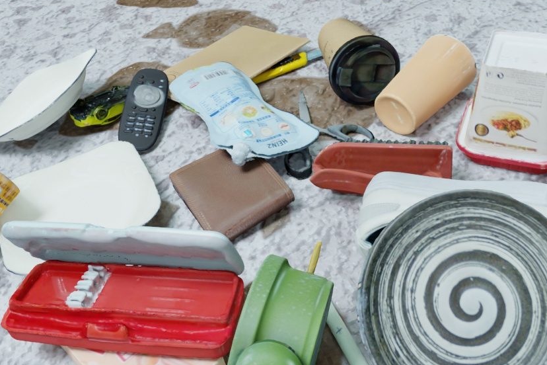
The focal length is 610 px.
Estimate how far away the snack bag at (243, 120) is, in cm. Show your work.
Edge pixels: (182, 74), (286, 154)
Real size ≈ 15.6 cm
Size in the image = √((286 - 182)² + (154 - 74)²) = 131 px
Distance from the camera = focal length · real size / size in the image = 610 · 15.6 / 131 = 72.6 cm
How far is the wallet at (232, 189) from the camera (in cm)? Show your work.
Edge pixels: (192, 214), (270, 164)
Real size ≈ 10.1 cm
Size in the image = √((270 - 192)² + (214 - 164)²) = 93 px
Distance from the camera = focal length · real size / size in the image = 610 · 10.1 / 93 = 66.2 cm
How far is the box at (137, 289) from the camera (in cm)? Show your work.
Edge pixels: (16, 289), (242, 304)
Real size ≈ 18.8 cm
Size in the image = √((242 - 16)² + (304 - 289)²) = 226 px
Distance from the camera = focal length · real size / size in the image = 610 · 18.8 / 226 = 50.7 cm
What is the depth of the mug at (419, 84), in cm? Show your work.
Edge pixels: (384, 125), (465, 45)
Real size ≈ 13.9 cm
Size in the image = √((465 - 384)² + (125 - 45)²) = 114 px
Distance from the camera = focal length · real size / size in the image = 610 · 13.9 / 114 = 74.4 cm
